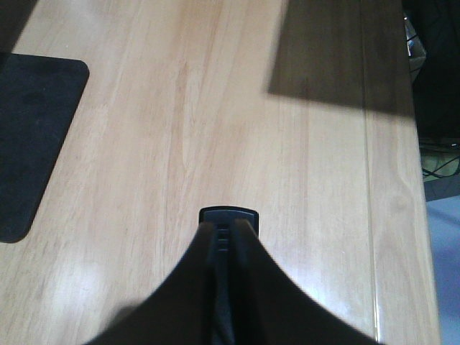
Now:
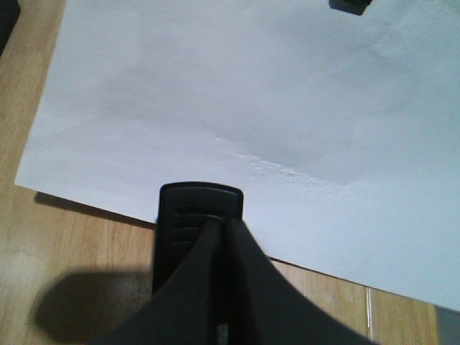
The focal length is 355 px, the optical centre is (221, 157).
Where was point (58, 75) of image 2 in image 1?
[120, 123]
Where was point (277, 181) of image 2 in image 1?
[295, 204]
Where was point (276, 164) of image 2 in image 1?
[294, 190]
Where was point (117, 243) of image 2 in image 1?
[167, 255]
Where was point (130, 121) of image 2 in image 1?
[175, 158]
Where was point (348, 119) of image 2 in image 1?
[356, 150]
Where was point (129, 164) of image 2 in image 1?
[175, 192]
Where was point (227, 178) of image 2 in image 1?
[253, 202]
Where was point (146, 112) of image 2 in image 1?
[187, 150]
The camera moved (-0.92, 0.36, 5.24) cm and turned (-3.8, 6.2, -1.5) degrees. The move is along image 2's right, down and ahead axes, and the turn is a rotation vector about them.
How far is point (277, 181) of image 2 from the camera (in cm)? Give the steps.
Match in image 1: (295, 204)
Lens distortion: small
With the camera's turn undone = (295, 204) rotated by (3.8, -6.2, 1.5) degrees = (254, 181)
Parallax in x = 254 - 277 = -23 px
Pixels from centre = 254 - 221 = 33 px
Depth = (focal length × move right - pixels from centre × move ahead) / parallax = (355 × (-0.92) - 33 × 5.24) / (-23) = (-326.6 - 172.92) / (-23) = -499.52 / (-23) = 21.7 cm
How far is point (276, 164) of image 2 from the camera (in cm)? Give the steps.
Match in image 1: (294, 190)
Lens distortion: small
With the camera's turn undone = (294, 190) rotated by (3.8, -6.2, 1.5) degrees = (254, 167)
Parallax in x = 254 - 276 = -22 px
Pixels from centre = 254 - 221 = 33 px
Depth = (focal length × move right - pixels from centre × move ahead) / parallax = (355 × (-0.92) - 33 × 5.24) / (-22) = (-326.6 - 172.92) / (-22) = -499.52 / (-22) = 22.7 cm
